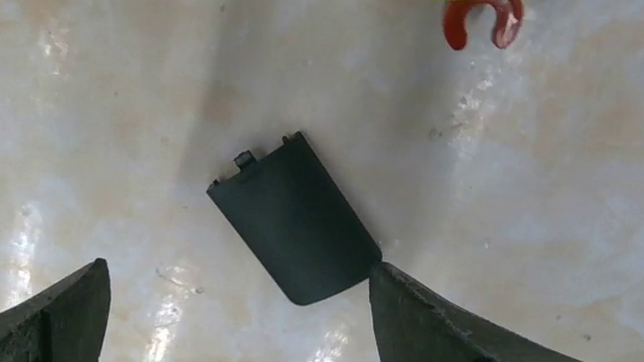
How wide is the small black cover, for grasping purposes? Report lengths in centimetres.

4

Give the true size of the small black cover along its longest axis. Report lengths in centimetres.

6

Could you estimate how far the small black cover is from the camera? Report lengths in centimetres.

17

